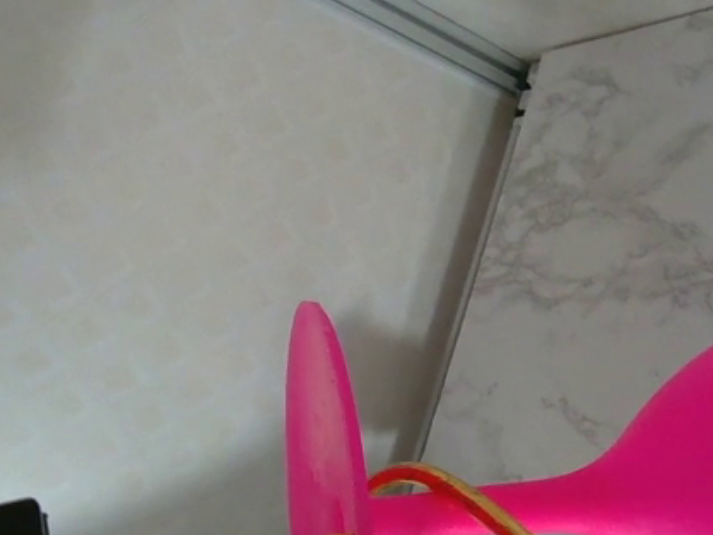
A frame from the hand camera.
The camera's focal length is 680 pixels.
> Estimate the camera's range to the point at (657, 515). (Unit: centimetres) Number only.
11.6
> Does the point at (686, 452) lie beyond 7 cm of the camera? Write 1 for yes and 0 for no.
1
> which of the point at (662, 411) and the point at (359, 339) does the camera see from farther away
point at (359, 339)
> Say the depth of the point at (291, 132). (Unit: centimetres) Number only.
67.3
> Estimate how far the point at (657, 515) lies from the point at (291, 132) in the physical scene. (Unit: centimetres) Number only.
59.6
